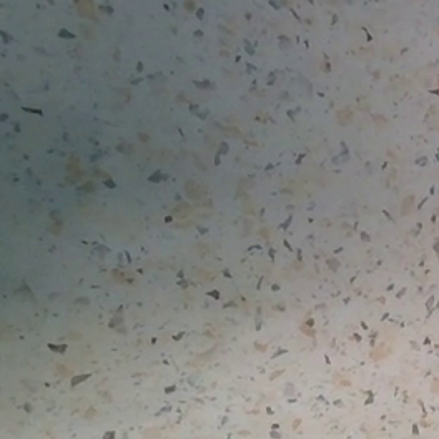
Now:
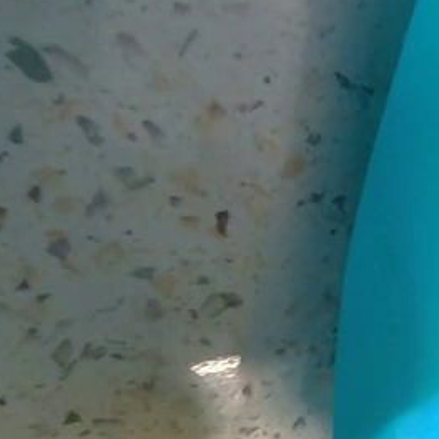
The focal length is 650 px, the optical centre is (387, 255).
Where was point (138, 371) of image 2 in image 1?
out of view
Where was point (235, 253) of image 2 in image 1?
out of view
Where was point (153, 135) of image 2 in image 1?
out of view
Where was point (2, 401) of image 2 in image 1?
[402, 325]
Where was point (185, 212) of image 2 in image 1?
out of view
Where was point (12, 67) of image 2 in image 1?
[435, 161]
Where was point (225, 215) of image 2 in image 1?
out of view
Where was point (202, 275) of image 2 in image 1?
out of view
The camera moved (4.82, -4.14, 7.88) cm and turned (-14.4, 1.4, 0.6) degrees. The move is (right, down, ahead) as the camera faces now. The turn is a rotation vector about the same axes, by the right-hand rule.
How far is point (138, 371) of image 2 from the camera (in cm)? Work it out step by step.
Match in image 1: out of view, so can't triangulate
Depth by eye ~ 8.9 cm
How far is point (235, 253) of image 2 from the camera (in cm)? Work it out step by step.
Match in image 1: out of view, so can't triangulate
Depth by eye ~ 9.0 cm
